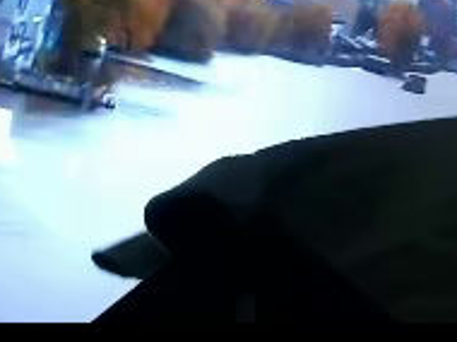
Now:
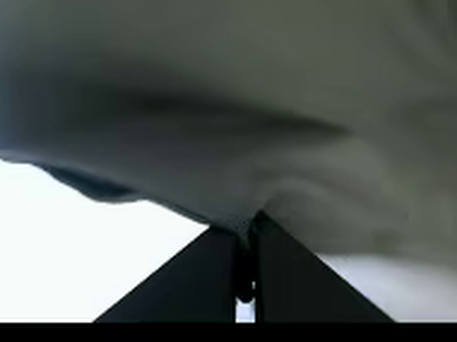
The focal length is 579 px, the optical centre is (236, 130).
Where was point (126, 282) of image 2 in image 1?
out of view
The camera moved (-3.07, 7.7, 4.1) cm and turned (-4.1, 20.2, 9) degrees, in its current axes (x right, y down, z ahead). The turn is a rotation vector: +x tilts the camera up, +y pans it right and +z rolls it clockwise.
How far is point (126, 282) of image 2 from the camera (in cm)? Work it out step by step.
In image 1: out of view, so can't triangulate
Depth by eye ≈ 34.3 cm
